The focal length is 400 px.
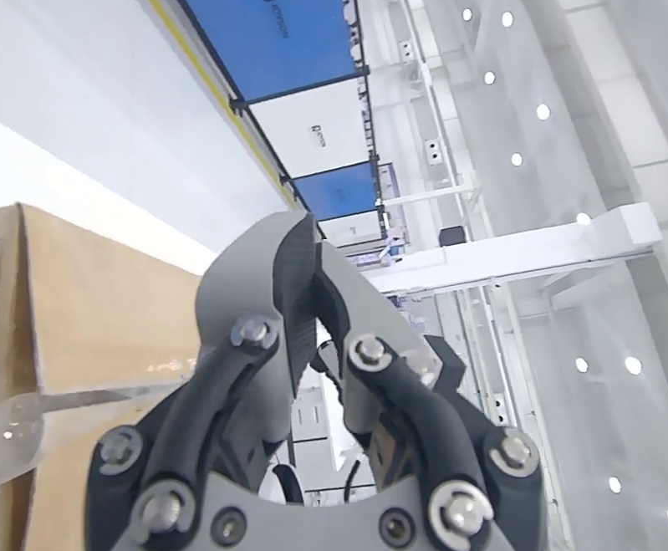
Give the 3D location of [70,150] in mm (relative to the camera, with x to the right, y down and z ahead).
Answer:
(-909, -427, 1284)

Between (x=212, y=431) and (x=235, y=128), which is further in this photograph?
(x=235, y=128)

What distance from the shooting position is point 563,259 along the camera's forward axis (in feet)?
14.445

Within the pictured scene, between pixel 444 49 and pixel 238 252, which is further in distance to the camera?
pixel 444 49

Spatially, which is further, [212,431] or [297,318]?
[297,318]

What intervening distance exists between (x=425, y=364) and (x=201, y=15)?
111.25 inches

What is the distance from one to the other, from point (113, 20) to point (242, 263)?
2.122 metres

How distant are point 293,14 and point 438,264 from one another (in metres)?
3.450

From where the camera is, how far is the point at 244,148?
3.229 metres

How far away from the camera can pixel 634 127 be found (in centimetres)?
390.4

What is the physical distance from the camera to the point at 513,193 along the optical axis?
5.629m

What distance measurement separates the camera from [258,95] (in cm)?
301.8

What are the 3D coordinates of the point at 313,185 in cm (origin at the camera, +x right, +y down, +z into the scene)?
(-22.9, -102.2, 446.3)

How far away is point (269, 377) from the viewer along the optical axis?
89 millimetres

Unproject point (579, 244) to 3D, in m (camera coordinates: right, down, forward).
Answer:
(2.621, -0.330, 4.326)

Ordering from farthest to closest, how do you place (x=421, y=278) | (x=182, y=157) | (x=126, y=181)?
(x=421, y=278) > (x=182, y=157) > (x=126, y=181)

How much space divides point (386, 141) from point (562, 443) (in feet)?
15.959

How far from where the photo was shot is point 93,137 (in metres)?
1.407

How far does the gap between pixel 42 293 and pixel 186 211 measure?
1996mm

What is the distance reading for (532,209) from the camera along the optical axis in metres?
5.436

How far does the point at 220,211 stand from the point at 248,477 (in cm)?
261.1

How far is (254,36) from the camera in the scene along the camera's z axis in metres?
2.475

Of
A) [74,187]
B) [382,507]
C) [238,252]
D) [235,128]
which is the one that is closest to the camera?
[382,507]
